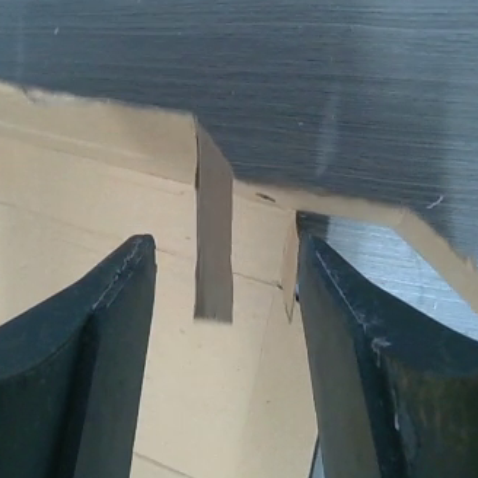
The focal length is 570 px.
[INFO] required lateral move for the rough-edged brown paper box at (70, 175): left
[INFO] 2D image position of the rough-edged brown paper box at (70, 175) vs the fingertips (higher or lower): higher
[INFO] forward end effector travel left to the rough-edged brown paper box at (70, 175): 20.0 cm
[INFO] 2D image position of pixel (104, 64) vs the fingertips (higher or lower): higher
